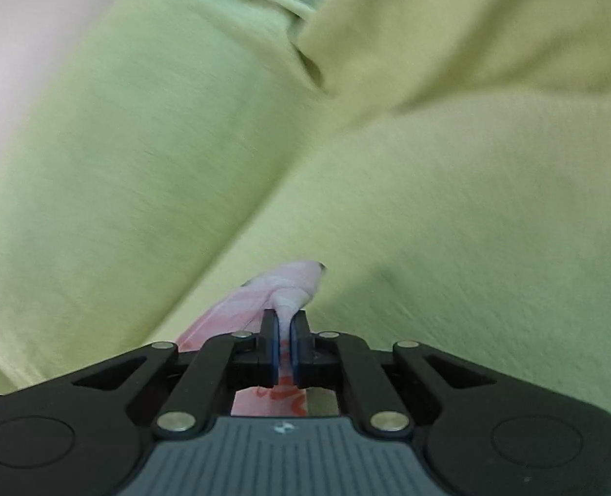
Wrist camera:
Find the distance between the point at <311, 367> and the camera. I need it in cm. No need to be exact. About 9 centimetres
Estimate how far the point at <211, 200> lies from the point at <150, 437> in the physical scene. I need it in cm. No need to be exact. About 49 centimetres
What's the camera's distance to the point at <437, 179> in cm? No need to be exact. About 26 centimetres
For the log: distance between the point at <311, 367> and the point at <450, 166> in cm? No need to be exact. About 22 centimetres
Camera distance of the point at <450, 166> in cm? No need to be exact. About 26 centimetres
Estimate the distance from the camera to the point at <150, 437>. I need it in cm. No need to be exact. About 5 centimetres
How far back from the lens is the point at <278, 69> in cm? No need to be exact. About 50 centimetres
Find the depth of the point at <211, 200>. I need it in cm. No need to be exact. About 52 centimetres
